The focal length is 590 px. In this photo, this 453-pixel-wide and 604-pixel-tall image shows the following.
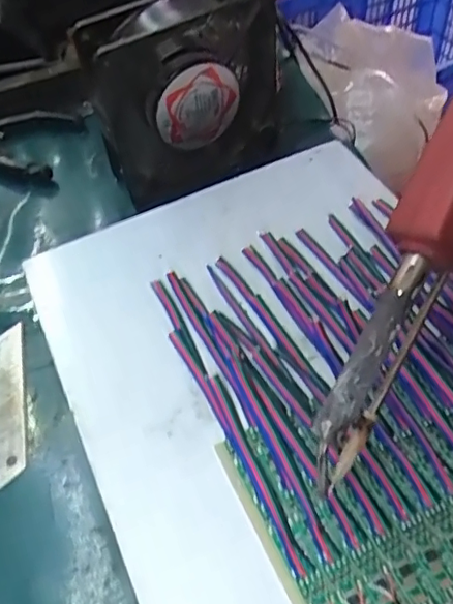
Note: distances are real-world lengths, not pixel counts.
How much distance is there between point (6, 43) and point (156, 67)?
0.627 ft

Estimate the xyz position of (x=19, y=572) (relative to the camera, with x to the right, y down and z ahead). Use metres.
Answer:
(-0.098, 0.127, 0.280)

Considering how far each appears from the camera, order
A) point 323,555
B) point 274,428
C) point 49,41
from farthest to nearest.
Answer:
point 49,41 > point 274,428 > point 323,555

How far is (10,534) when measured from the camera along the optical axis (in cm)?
29.3

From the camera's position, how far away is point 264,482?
0.860ft

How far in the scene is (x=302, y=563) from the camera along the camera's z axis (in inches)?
9.54

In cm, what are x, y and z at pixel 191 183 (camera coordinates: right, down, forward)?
(-2.6, -8.8, 43.7)

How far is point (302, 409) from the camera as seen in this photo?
0.280 metres

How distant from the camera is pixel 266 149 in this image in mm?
450

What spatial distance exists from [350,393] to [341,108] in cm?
56.2

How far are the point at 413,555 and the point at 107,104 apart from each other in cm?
30.3

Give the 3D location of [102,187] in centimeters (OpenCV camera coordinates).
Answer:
(-9.4, -8.7, 44.5)

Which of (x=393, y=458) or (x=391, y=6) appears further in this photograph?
(x=391, y=6)

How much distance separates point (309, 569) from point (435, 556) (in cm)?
5.1

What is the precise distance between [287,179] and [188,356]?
14.9cm

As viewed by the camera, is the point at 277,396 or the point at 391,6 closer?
the point at 277,396

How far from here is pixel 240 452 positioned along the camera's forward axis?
0.882 feet

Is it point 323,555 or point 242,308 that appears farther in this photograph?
point 242,308

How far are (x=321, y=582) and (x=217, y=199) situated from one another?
0.735ft

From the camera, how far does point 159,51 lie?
1.176 ft

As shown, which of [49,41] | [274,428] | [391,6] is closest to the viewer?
[274,428]

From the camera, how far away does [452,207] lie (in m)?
0.225

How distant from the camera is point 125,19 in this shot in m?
0.359
